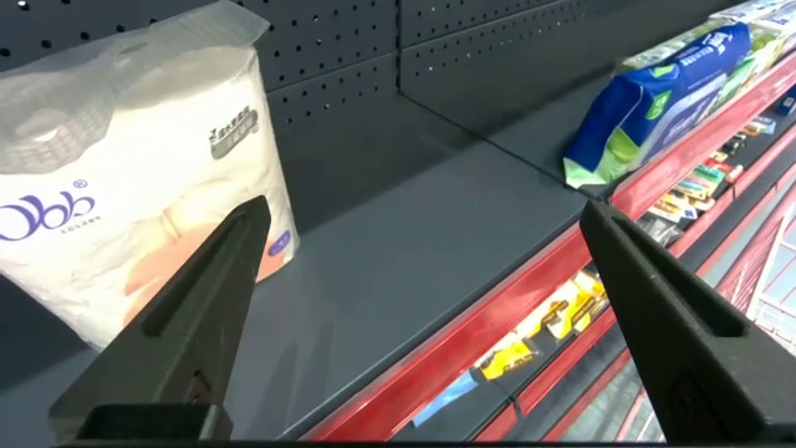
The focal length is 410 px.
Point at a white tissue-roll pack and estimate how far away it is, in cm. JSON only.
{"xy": [126, 187], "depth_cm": 20.7}
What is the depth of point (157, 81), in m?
0.206
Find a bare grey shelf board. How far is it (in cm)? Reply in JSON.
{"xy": [411, 212], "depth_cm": 36.8}
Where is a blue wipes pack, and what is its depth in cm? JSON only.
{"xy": [666, 106], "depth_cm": 32.6}
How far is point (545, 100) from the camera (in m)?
0.513
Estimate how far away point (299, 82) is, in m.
0.457
